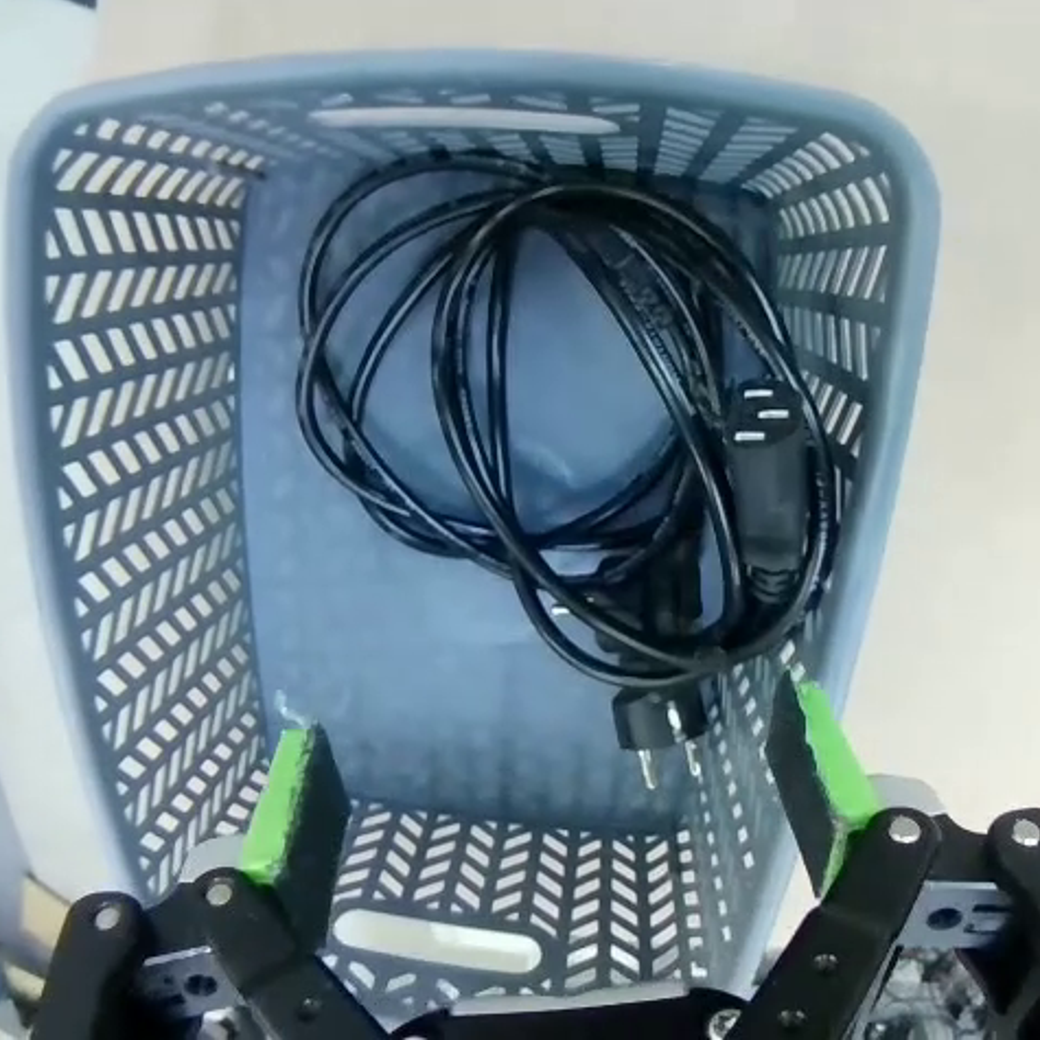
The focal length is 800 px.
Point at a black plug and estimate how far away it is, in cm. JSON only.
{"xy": [657, 721], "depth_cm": 29.8}
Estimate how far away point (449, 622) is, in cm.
32.8
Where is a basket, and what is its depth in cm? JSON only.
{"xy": [228, 601], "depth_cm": 30.9}
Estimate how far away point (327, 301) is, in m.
0.257
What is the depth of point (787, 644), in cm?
22.2
